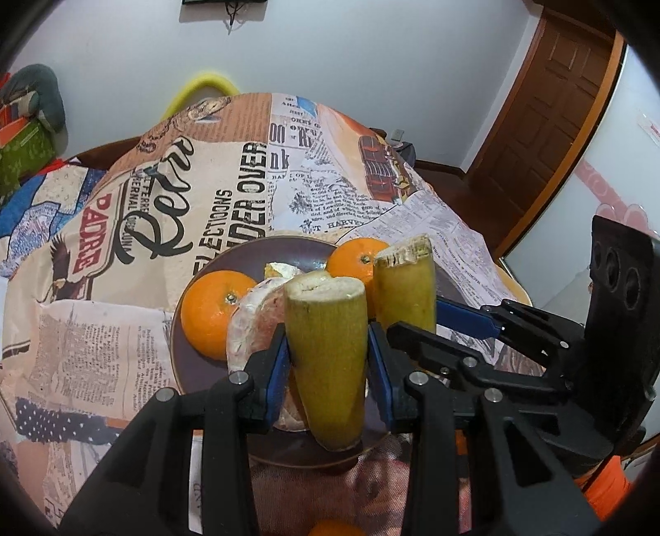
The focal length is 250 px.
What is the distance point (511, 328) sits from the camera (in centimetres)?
12.8

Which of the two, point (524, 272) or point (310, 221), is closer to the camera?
point (310, 221)

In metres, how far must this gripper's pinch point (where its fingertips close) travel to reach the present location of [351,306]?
0.04

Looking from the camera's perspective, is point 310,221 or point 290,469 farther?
point 310,221

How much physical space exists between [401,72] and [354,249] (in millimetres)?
1589

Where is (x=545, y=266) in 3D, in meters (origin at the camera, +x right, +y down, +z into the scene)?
(1.074, 0.004, 0.929)

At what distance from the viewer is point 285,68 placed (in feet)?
3.27

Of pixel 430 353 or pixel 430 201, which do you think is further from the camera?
pixel 430 201

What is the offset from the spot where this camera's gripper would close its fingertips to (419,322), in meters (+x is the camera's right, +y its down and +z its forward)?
(0.049, -0.004, 0.001)

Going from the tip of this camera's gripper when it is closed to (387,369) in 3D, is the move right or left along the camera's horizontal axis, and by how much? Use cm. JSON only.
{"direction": "right", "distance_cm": 2.0}

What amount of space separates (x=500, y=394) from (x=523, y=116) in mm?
2239

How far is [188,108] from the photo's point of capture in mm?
443

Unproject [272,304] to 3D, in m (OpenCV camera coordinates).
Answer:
(-0.029, 0.019, 0.122)

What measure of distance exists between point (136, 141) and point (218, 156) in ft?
1.53

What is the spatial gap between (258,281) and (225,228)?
89 millimetres

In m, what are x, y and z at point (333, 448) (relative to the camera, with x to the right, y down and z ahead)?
(0.001, 0.105, 0.119)

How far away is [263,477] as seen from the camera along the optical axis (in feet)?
0.39

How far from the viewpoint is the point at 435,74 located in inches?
48.15

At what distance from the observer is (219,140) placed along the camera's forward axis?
1.217ft

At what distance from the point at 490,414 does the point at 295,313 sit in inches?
3.01

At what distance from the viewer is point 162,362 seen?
145mm

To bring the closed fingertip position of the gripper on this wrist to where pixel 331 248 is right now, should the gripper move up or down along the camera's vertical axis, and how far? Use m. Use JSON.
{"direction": "up", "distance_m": 0.051}

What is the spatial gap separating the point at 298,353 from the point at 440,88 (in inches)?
75.76

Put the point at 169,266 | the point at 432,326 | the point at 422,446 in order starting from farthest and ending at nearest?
the point at 169,266, the point at 432,326, the point at 422,446

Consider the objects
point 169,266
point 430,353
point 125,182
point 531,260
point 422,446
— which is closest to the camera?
point 422,446

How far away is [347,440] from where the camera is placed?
0.11m

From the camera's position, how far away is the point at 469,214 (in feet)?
5.61
